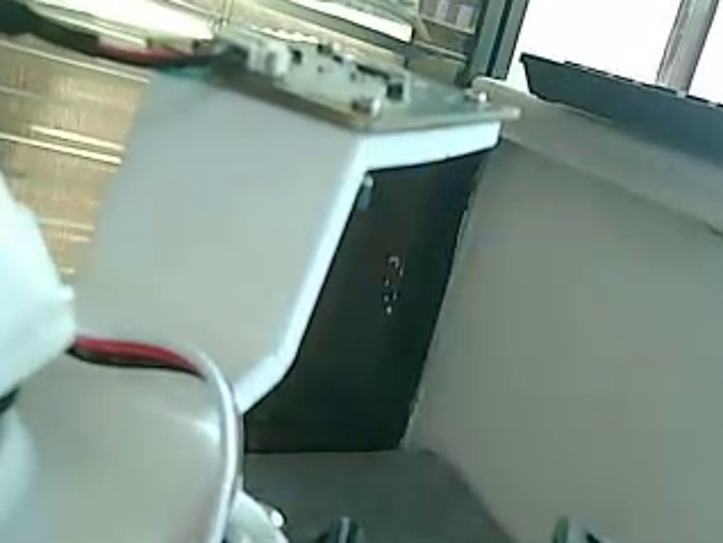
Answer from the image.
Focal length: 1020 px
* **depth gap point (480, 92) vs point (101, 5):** 11 cm
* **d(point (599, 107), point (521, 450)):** 24 cm
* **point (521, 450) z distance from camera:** 69 cm
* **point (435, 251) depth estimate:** 77 cm
